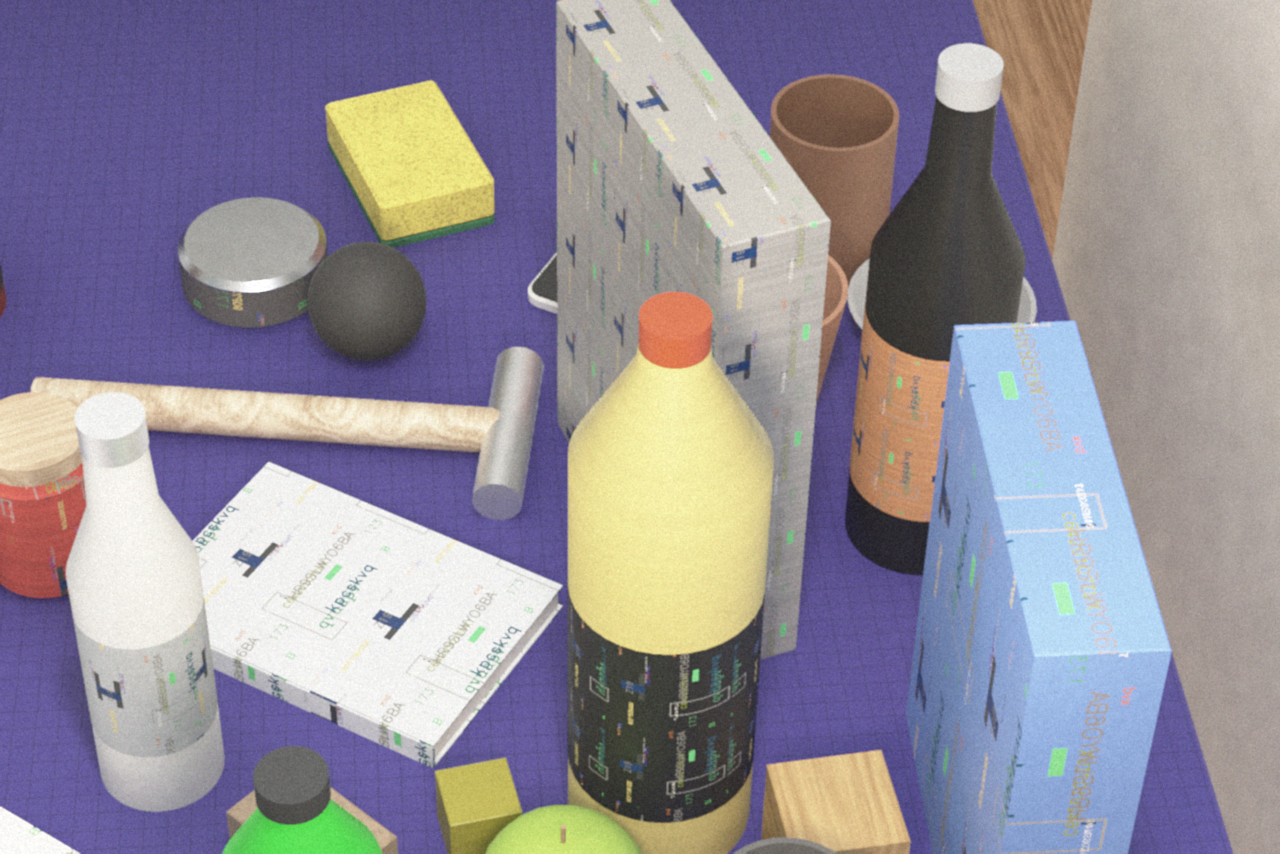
[request] What is the distance between the camera and the book near (363, 612)?
[reply] around 4.6 ft
[request] Give the depth of the bottle near (140, 621) relative to the camera.
[reply] around 4.1 ft
[request] the depth at the jar near (39, 492)?
[reply] around 4.6 ft
[request] Can you see whether the spot at (1017, 325) or the spot at (1204, 607) is farther from the camera?
[reply] the spot at (1204, 607)
[request] Estimate the true distance between the spot at (544, 207) and the bottle near (140, 621).
[reply] around 1.7 ft
[request] Quick one: depth of the spot at (651, 422)?
[reply] around 3.8 ft
